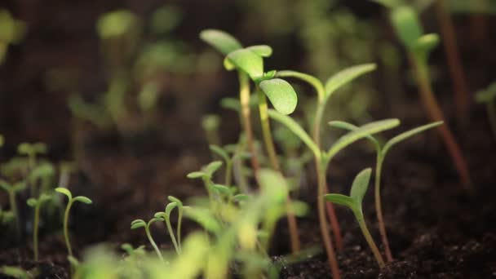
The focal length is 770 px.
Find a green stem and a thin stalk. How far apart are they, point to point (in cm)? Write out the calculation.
Green stem: at (439, 116), depth ~ 25.9 cm
Thin stalk: at (276, 166), depth ~ 22.1 cm
Difference in the image plane ~ 5.9 cm
Depth difference = 25.9 - 22.1 = 3.8 cm
Total distance = sqrt(difference in the image plane**2 + depth difference**2) = sqrt(5.9**2 + 3.8**2) = 7.0 cm
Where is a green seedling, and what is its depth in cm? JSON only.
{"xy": [320, 114], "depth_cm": 21.5}
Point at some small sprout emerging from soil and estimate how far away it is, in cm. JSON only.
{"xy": [379, 168], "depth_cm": 20.8}
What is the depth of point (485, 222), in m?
0.235
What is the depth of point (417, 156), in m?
0.291
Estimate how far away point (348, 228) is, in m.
0.241
